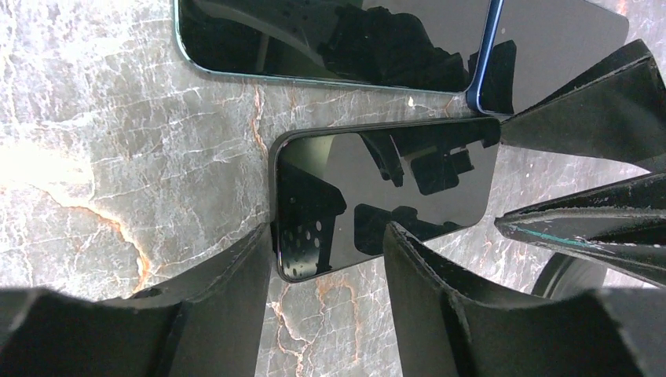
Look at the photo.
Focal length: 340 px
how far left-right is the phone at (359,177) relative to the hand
15 mm to the right
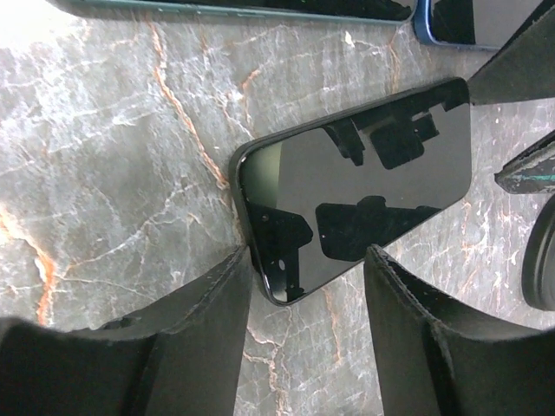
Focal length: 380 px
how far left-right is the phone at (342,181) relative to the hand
15 mm to the right
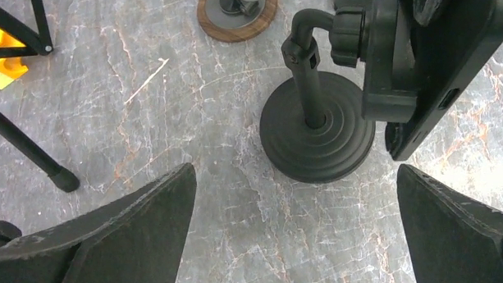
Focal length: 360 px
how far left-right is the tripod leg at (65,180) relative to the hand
232 mm to the left
